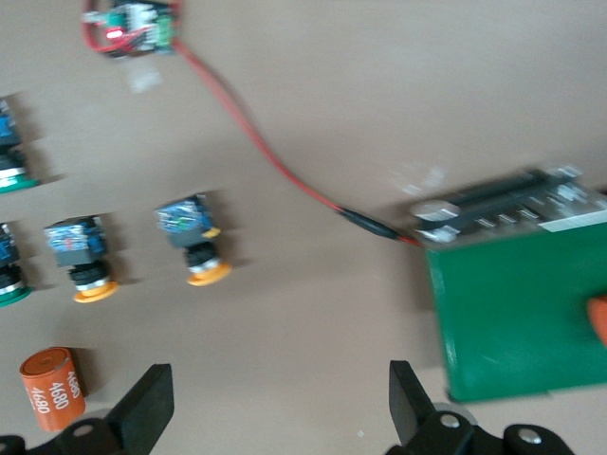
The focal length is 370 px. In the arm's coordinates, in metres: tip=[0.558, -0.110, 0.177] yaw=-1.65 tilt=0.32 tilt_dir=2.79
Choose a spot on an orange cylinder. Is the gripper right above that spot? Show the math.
Orange cylinder: pixel (49, 376)
Spot straight below the gripper: (312, 221)
Gap right in the image ≈ -0.278 m
Gap up in the image ≈ -0.164 m
Image right, in the arm's axes = (cos(yaw), sin(yaw)) = (cos(-1.65), sin(-1.65)) = (-0.079, -0.997)
Image up, in the arm's axes = (-sin(yaw), cos(yaw)) = (0.997, -0.079)
Move = gap right × image right + gap up × image up = -0.278 × (-0.079, -0.997) + (-0.164) × (0.997, -0.079) = (-0.142, 0.290) m
Target = tip + move = (0.558, -0.110) + (-0.142, 0.290) = (0.416, 0.180) m
Distance to move = √((-0.142)² + 0.290²) = 0.323 m
Lined up (within 0.02 m)? 0.323 ≥ 0.02, so no
